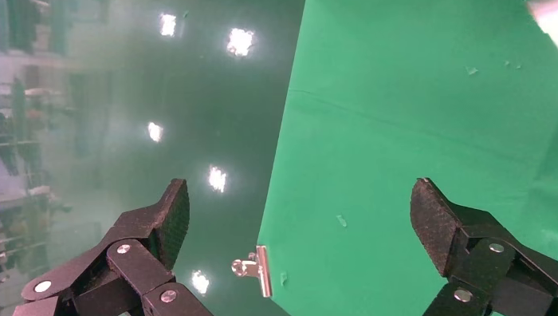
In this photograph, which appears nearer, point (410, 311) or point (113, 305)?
point (113, 305)

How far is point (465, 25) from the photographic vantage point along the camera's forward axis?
309 mm

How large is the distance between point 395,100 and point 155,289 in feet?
1.019

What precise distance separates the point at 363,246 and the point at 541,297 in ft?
0.914

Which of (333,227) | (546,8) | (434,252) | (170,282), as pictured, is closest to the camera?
(170,282)

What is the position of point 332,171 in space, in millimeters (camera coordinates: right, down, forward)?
(61, 15, 386)

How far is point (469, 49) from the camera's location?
1.010 ft

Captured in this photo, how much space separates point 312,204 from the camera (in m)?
0.405

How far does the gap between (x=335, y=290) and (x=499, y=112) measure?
24.4 cm

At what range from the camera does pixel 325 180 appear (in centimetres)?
39.2

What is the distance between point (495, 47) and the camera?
0.297 m

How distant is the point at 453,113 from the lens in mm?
316

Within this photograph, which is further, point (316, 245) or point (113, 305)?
point (316, 245)

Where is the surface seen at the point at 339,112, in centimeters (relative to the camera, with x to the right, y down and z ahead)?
(6.8, -5.0, 38.2)

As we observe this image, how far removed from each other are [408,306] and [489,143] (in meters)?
0.174

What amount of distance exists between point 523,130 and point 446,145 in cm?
5.6

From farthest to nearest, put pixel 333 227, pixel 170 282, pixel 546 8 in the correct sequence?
pixel 333 227 → pixel 546 8 → pixel 170 282

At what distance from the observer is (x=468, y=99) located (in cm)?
30.9

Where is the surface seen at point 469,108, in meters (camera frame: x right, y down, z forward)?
(0.168, -0.043, 0.309)

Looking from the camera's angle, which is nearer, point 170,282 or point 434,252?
point 170,282

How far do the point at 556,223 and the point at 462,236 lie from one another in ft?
0.753

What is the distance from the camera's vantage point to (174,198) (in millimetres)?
136

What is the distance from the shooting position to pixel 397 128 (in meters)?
0.343
